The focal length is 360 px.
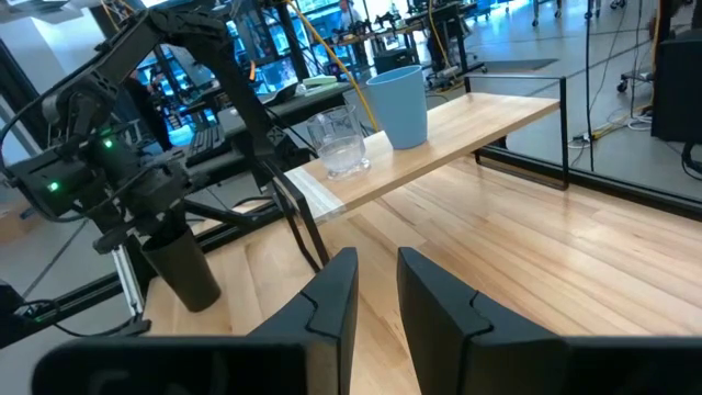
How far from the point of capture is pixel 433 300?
7.5cm

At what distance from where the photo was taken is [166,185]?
48.5 cm

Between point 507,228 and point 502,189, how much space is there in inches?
4.68

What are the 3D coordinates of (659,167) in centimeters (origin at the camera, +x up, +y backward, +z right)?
(16.3, -179.2, 158.5)

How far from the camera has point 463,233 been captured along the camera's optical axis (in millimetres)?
554

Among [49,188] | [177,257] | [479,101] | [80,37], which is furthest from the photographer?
[80,37]

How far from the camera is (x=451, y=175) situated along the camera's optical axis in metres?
0.734

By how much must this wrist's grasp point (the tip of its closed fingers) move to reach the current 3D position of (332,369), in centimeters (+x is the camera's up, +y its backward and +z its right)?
(-0.9, 5.2, -1.3)

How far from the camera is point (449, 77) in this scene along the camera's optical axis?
13.653ft

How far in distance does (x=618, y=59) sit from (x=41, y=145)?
417.5 cm

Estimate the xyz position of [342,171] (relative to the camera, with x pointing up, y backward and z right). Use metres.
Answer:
(0.039, -0.500, -0.008)

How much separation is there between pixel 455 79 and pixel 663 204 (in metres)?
4.066

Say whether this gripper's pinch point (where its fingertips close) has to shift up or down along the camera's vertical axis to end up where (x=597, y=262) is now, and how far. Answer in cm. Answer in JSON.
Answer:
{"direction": "down", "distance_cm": 5.8}

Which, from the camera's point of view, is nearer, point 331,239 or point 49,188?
point 49,188

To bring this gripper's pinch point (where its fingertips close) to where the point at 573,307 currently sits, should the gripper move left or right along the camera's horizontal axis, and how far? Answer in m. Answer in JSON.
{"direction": "right", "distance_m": 0.232}

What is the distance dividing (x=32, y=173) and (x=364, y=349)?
446 millimetres

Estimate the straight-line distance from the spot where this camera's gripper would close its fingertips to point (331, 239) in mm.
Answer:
552

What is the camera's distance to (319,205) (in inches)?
17.41

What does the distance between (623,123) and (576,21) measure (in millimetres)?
3011

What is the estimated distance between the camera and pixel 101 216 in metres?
0.465

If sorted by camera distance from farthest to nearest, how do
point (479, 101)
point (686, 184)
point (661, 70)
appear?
point (661, 70) > point (686, 184) > point (479, 101)

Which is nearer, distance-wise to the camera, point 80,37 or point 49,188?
point 49,188

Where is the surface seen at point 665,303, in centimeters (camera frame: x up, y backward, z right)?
(-10.5, -35.4, 31.9)

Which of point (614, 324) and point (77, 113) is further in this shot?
point (77, 113)

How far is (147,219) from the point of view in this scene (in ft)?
1.637

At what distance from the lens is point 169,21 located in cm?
55.1

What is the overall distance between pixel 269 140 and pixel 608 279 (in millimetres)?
593
